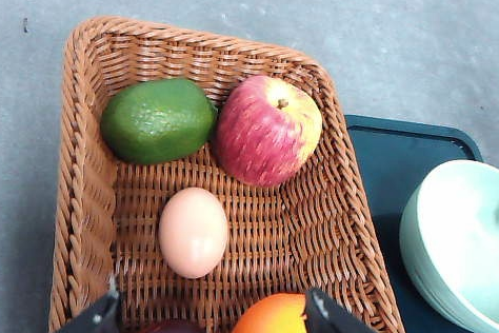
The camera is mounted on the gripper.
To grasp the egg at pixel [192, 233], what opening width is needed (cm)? 4.4 centimeters.
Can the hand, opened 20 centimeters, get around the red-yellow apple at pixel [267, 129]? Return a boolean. True
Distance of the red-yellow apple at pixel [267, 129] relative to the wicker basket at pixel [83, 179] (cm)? 12.0 centimeters.
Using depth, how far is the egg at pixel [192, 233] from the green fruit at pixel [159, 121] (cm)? 7.4 centimeters.
